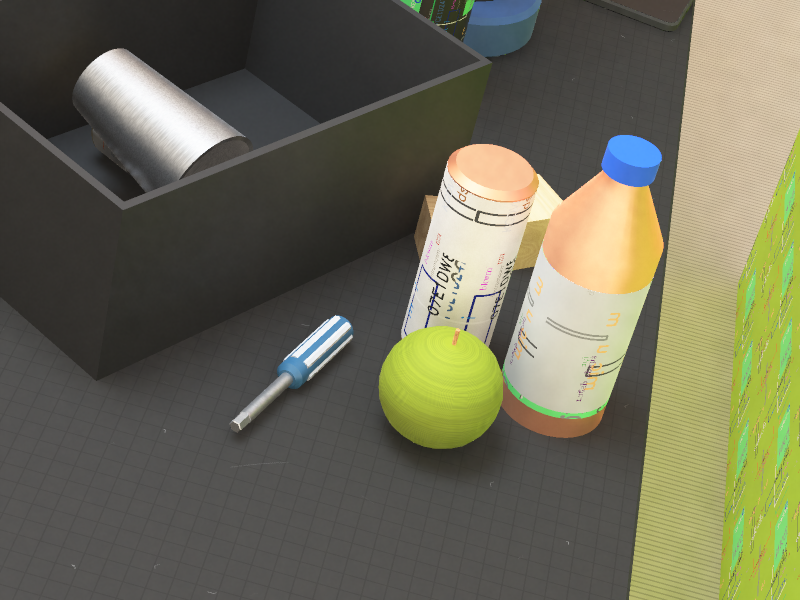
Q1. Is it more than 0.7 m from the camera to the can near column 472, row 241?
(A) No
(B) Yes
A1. (B) Yes

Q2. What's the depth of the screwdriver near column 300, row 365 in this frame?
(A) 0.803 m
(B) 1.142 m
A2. (B) 1.142 m

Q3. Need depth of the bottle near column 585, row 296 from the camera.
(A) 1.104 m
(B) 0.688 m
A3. (A) 1.104 m

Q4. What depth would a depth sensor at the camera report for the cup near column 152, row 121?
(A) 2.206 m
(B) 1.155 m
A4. (B) 1.155 m

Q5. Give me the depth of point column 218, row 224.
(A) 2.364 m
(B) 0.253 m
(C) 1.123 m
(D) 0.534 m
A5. (C) 1.123 m

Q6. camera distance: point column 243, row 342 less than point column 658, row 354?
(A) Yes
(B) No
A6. (A) Yes

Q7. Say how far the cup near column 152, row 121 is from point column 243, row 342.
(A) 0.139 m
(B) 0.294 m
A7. (A) 0.139 m

